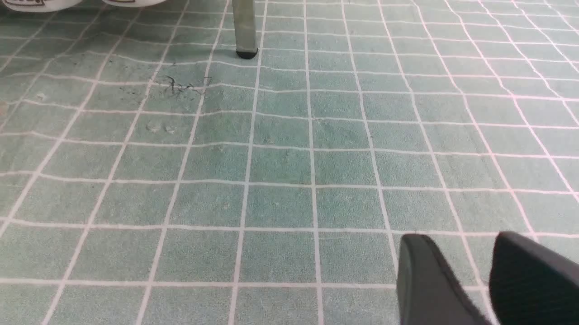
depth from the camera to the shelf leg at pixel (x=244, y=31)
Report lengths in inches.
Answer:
about 15.7 inches
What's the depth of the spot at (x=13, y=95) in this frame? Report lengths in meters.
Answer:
about 0.345 meters
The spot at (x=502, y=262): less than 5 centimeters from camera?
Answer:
nope
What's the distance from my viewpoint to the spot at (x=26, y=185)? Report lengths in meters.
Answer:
about 0.275 meters
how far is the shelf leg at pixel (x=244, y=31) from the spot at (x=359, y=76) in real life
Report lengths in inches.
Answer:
about 4.7 inches
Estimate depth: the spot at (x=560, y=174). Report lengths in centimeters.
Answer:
about 31.4 centimeters
